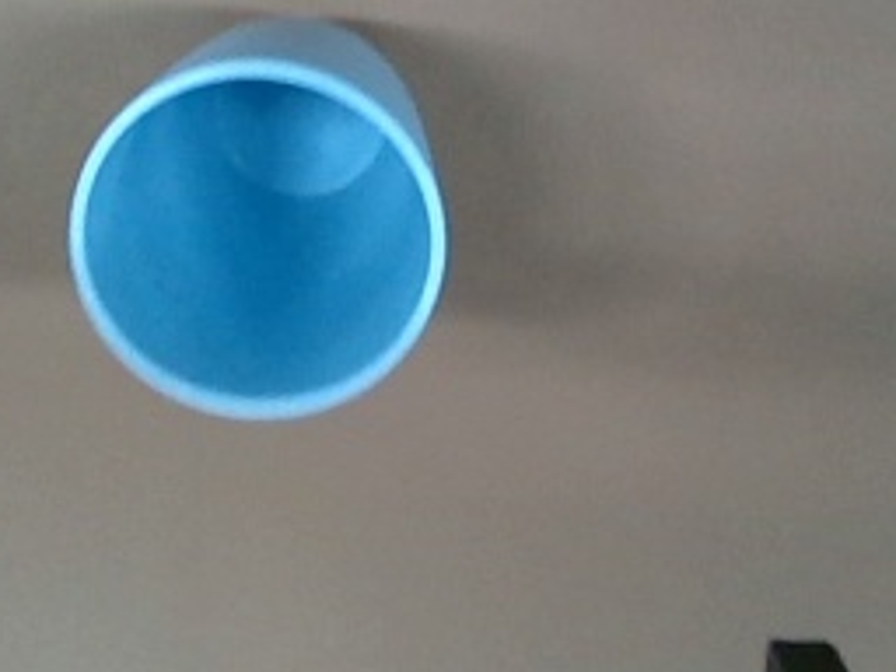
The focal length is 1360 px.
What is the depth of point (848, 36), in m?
0.38
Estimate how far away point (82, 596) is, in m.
0.42
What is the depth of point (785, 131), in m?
0.38
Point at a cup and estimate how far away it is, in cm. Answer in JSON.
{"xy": [260, 239], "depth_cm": 36.0}
